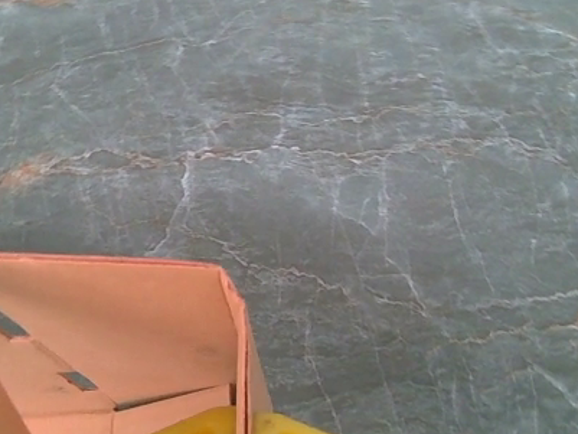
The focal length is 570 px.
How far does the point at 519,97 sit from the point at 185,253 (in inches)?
5.53

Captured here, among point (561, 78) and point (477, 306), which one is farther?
point (561, 78)

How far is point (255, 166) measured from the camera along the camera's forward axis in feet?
0.672

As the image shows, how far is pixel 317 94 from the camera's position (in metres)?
0.223

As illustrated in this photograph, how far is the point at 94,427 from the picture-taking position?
0.494 feet

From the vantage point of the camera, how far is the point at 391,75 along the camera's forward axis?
22.9cm

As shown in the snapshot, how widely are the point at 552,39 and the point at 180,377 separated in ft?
0.667

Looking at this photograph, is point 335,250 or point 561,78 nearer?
point 335,250

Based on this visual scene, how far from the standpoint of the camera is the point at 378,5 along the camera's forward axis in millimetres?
251

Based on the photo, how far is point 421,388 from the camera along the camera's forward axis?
164 millimetres

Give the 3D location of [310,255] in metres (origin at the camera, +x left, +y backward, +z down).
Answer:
(-0.007, -0.186, 0.013)

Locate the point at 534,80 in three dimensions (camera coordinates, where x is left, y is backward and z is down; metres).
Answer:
(-0.095, -0.227, -0.053)

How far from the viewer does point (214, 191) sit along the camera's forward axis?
0.654 feet

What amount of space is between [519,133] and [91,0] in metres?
0.192

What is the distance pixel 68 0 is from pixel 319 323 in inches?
7.50

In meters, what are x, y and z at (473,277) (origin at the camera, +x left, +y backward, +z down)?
(-0.058, -0.182, 0.019)

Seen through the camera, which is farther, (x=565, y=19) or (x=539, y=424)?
(x=565, y=19)

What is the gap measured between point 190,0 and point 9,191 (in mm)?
118

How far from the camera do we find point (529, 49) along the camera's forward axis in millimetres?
236

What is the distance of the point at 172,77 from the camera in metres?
0.228

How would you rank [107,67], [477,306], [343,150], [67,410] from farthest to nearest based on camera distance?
[107,67], [343,150], [477,306], [67,410]

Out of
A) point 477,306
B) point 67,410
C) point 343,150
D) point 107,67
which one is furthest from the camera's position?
point 107,67
